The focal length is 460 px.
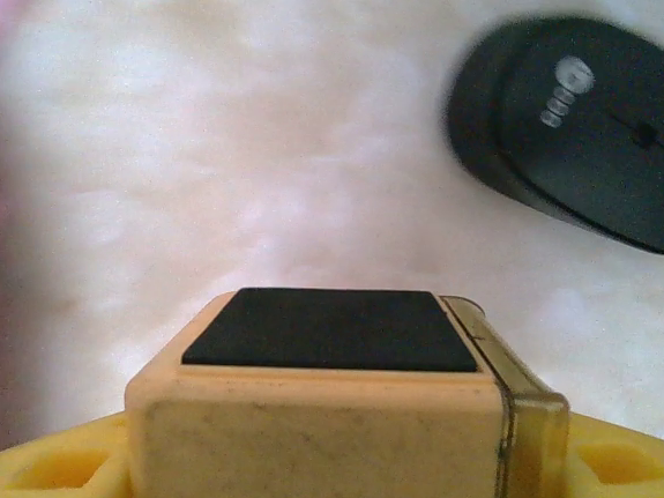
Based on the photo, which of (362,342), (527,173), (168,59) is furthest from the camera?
(168,59)

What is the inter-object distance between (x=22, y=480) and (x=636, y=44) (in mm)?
180

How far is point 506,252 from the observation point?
16.6 cm

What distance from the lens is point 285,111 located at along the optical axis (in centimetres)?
17.3

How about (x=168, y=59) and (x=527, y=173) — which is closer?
(x=527, y=173)

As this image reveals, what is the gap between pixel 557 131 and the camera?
136 mm

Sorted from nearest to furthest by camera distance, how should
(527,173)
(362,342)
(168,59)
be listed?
(362,342)
(527,173)
(168,59)

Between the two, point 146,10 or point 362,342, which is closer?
point 362,342

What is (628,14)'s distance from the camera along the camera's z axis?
16.0 cm

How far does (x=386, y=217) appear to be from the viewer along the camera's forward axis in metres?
0.170

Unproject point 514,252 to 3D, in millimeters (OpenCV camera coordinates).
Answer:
(67, 1, 166)

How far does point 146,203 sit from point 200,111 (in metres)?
0.042

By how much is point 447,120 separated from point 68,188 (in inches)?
5.93

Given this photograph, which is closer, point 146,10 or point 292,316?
point 292,316

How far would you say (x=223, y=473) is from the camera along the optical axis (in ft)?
0.190

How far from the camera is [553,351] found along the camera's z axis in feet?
0.543

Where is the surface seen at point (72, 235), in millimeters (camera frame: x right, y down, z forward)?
(-106, -6, 183)

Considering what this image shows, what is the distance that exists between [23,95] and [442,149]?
170 millimetres

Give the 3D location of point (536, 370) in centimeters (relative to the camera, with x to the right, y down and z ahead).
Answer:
(7.5, 4.4, 16.6)

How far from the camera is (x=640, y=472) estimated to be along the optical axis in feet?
0.208

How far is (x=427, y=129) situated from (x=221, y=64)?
0.083 metres

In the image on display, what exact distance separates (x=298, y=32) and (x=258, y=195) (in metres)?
0.064

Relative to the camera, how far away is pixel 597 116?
13.5 centimetres
